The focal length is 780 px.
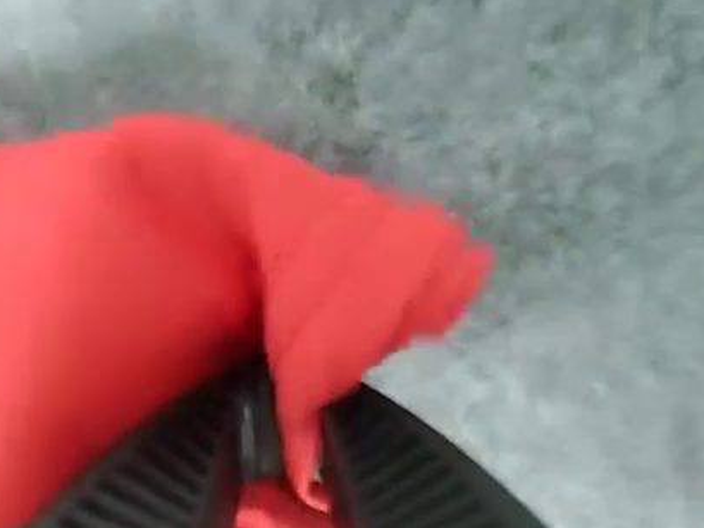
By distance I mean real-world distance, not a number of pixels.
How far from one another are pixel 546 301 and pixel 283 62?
0.059 meters

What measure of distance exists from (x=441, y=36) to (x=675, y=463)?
0.086m

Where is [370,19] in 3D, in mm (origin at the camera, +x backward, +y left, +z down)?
(-120, -3, -38)

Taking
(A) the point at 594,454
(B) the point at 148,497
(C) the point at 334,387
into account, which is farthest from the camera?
(A) the point at 594,454

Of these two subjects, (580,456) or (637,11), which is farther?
(580,456)

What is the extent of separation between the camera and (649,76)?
12.0 cm

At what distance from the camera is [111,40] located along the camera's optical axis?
12.3 cm

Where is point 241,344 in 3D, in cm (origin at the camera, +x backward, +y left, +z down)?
(-12.9, 1.8, 1.3)

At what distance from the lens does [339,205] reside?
0.362ft

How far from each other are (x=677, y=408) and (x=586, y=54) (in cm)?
6.3

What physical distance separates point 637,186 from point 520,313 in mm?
28

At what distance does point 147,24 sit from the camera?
0.122 meters

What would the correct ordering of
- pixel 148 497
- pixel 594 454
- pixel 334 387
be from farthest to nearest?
pixel 594 454 > pixel 334 387 > pixel 148 497

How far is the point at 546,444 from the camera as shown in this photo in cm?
14.1

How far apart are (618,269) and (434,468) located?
0.051 m

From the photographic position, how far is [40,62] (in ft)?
0.409

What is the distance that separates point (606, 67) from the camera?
0.120 metres

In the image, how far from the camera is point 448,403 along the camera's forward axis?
0.140 metres

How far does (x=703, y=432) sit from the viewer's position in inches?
5.47

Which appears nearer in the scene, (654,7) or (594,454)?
(654,7)

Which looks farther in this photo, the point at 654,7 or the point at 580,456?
the point at 580,456

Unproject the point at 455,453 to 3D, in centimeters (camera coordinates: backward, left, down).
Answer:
(-10.4, -1.4, 2.5)

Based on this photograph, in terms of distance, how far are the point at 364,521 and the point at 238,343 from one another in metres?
0.044
